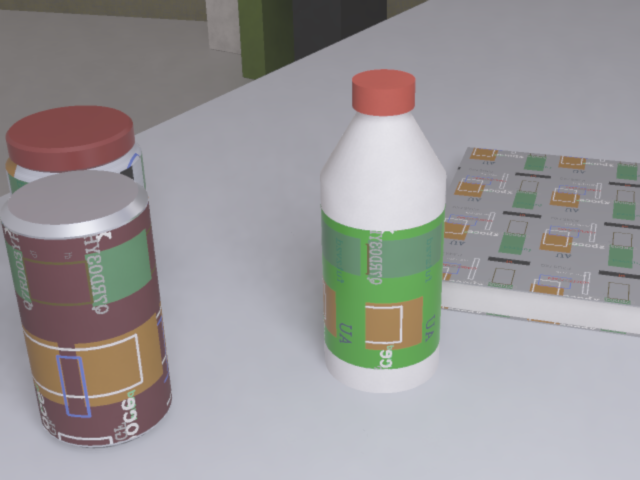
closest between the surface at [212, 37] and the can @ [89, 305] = the can @ [89, 305]
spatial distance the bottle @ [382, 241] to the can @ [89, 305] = 139 millimeters
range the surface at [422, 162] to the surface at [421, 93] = 469 millimeters
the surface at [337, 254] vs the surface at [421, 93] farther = the surface at [421, 93]
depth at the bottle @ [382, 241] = 456 millimeters
